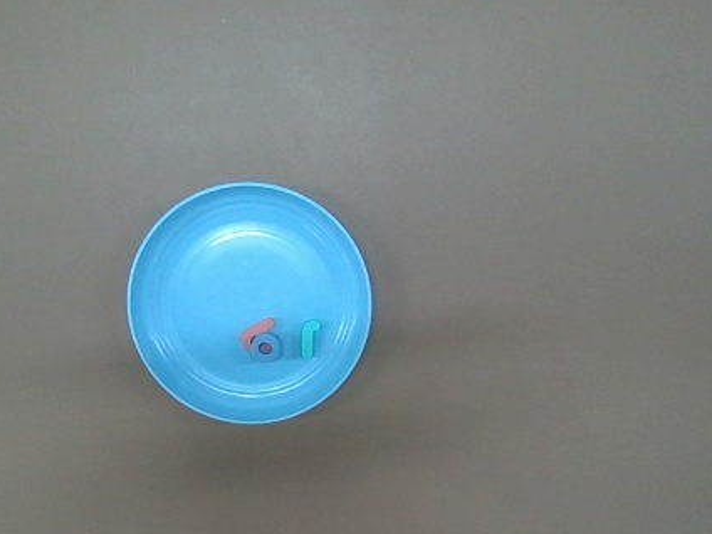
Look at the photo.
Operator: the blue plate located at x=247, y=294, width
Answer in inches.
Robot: 7.7
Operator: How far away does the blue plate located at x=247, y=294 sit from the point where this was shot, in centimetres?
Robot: 54.0
